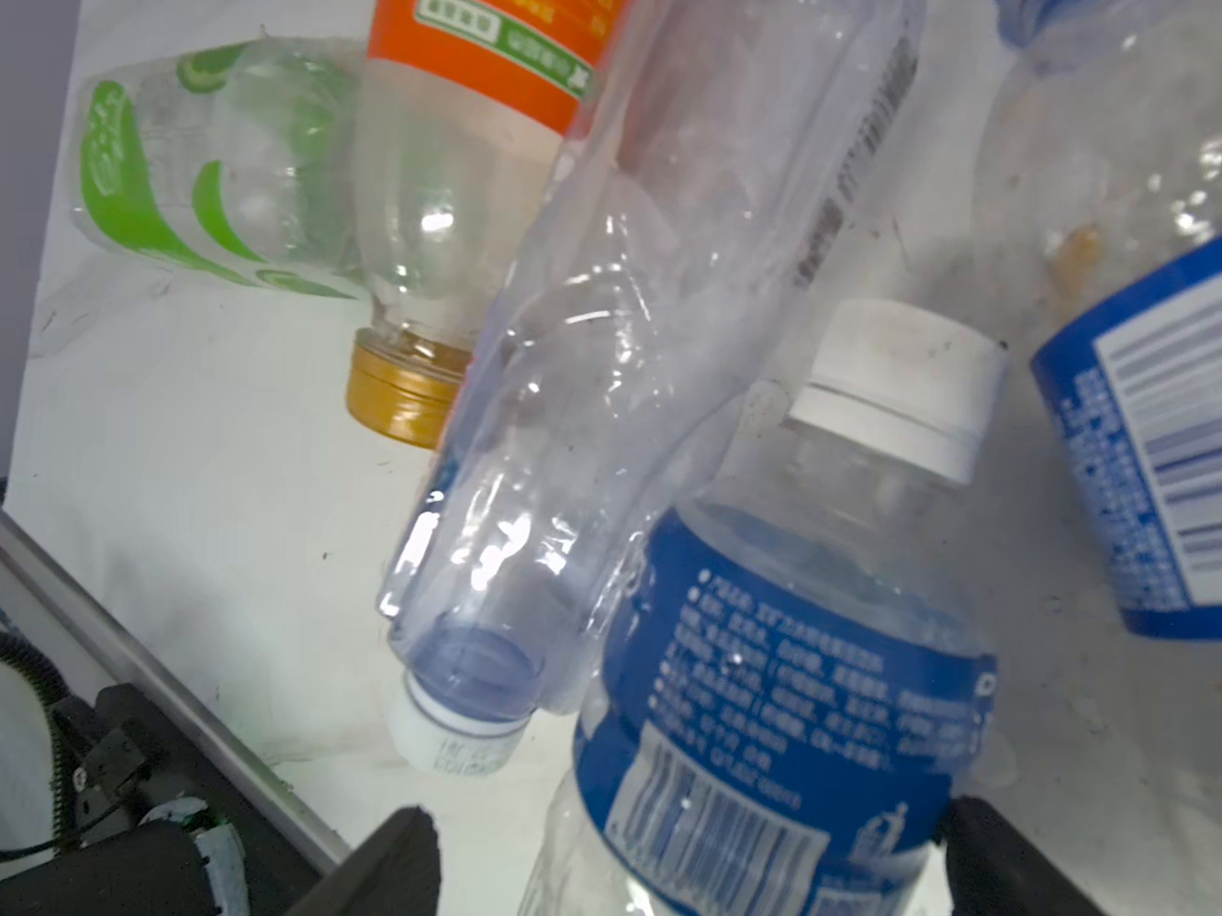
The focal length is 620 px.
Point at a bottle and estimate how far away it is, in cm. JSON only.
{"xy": [788, 709], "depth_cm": 8.3}
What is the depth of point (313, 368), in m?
0.226
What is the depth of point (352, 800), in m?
0.215
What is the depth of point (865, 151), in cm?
12.1
